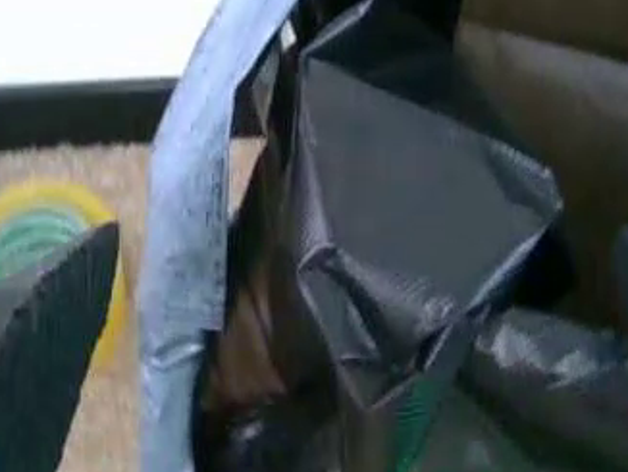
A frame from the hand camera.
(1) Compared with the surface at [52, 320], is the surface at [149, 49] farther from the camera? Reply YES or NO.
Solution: YES
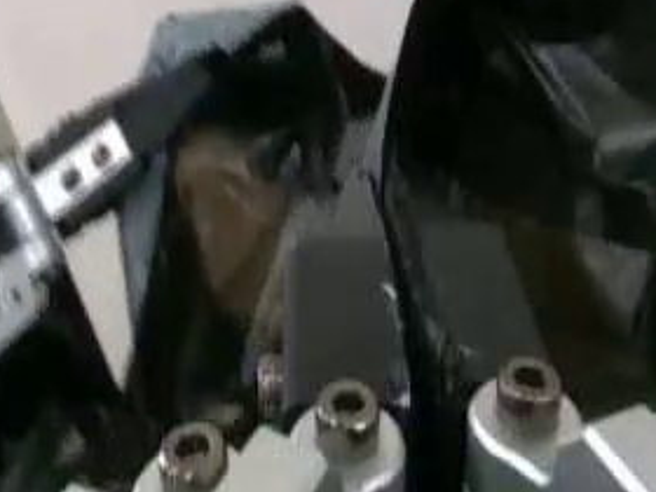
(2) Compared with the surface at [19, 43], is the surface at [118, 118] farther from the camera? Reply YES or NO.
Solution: NO
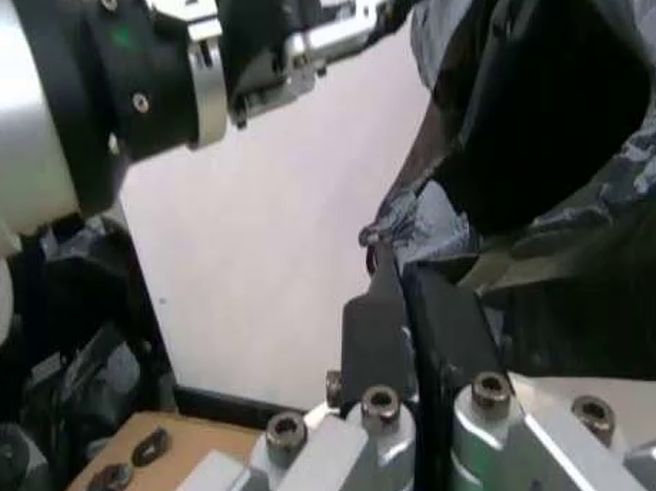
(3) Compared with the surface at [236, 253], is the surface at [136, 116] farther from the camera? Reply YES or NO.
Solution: NO
